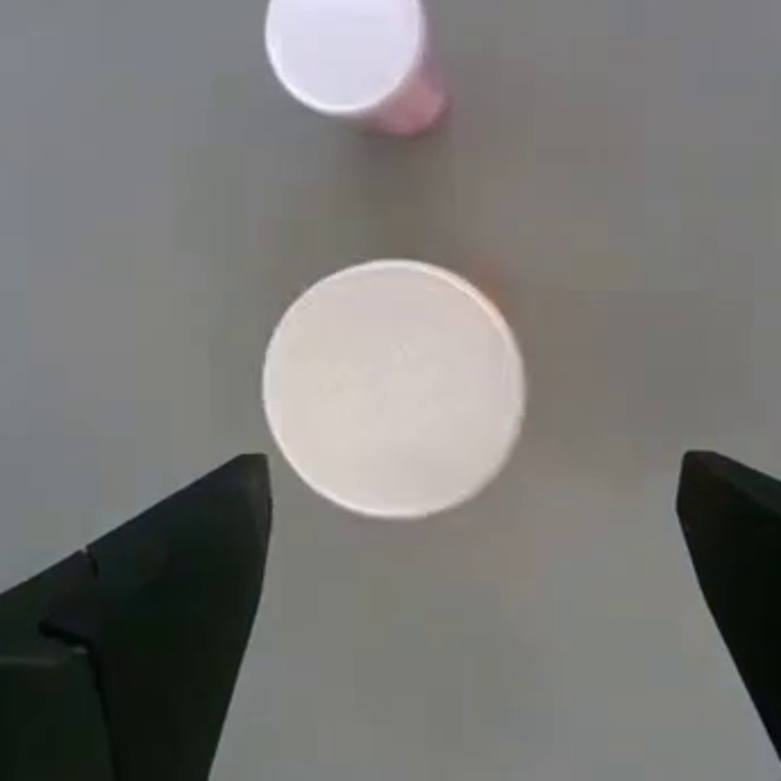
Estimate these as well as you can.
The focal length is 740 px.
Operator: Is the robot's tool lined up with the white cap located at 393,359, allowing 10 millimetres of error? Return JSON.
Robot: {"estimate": false}
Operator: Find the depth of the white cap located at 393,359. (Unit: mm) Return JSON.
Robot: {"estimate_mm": 124}
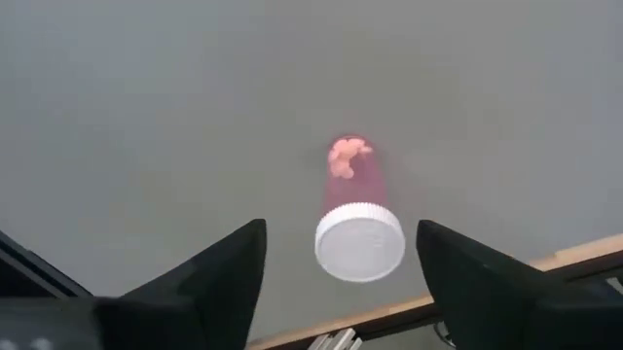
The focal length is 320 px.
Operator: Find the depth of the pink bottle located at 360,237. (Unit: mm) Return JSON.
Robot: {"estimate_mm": 87}
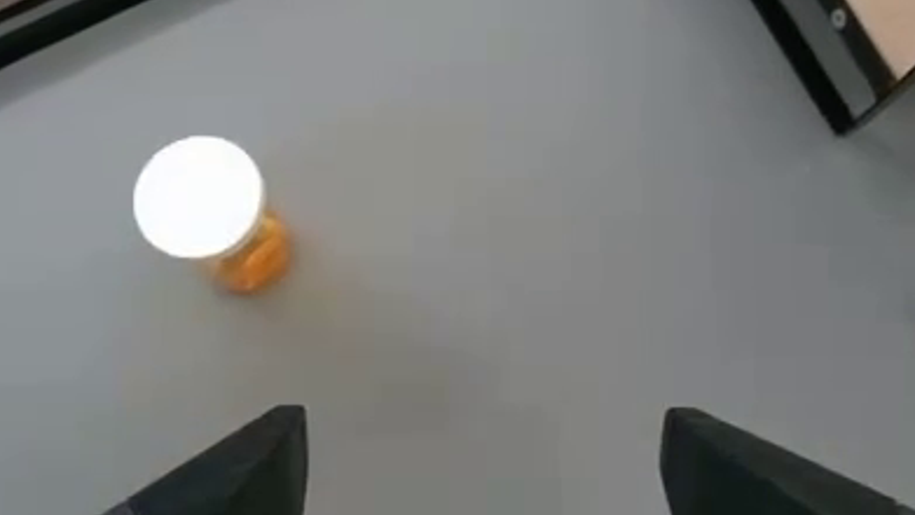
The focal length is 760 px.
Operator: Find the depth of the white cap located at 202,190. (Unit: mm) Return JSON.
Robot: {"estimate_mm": 261}
